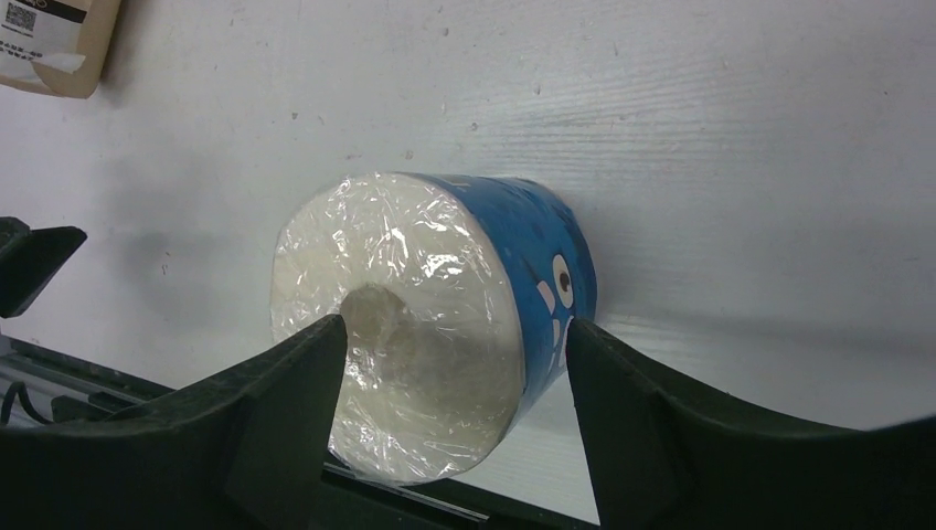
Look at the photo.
Input: how far is the roll at <443, 258> away from the gripper tips
A rough figure will do.
Output: 2 centimetres
